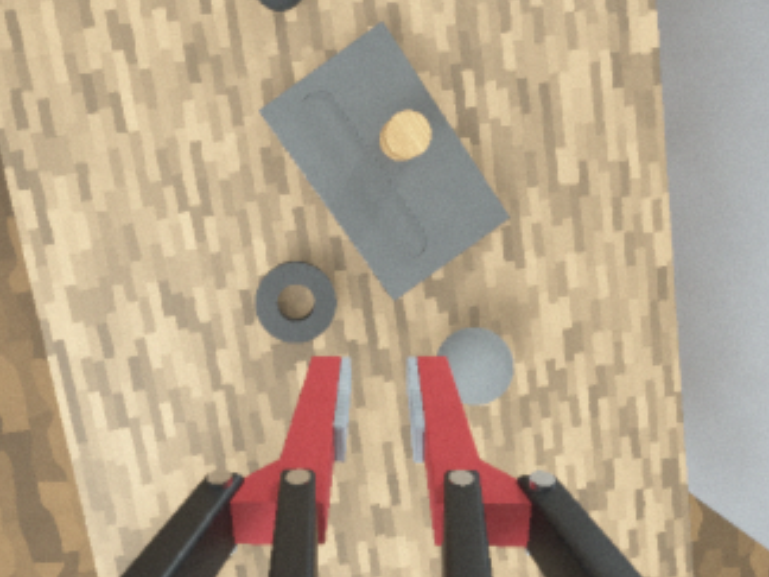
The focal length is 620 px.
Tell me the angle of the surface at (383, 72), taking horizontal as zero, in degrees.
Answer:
approx. 0 degrees
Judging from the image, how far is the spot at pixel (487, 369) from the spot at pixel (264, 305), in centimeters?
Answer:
approx. 19.2 centimeters
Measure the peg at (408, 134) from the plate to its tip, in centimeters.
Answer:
approx. 3.5 centimeters
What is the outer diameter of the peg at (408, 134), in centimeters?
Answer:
approx. 3.5 centimeters
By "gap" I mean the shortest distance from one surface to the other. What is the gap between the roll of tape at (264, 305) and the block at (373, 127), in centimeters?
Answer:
approx. 3.4 centimeters
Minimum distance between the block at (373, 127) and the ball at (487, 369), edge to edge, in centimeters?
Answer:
approx. 5.2 centimeters
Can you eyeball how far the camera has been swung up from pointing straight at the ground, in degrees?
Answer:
approx. 11 degrees
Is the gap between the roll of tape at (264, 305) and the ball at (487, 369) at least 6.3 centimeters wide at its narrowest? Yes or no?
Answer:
yes
